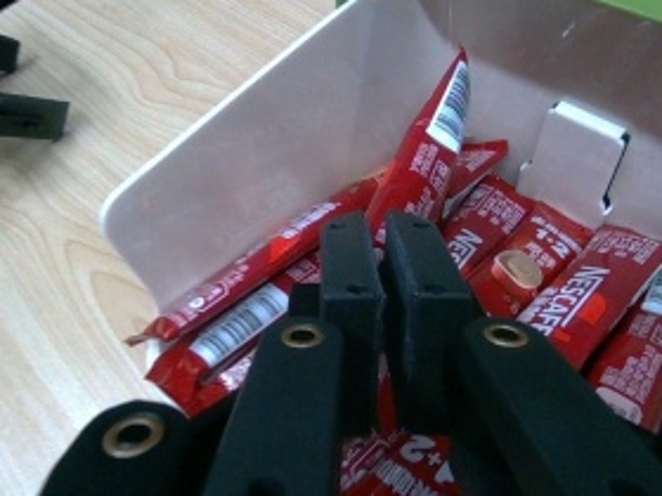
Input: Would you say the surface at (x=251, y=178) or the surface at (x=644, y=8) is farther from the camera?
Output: The surface at (x=251, y=178)
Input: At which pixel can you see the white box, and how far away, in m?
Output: (x=237, y=152), 0.15 m
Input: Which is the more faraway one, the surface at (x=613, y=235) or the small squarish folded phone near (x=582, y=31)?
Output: Small squarish folded phone not visible
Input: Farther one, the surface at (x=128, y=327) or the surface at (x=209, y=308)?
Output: The surface at (x=128, y=327)
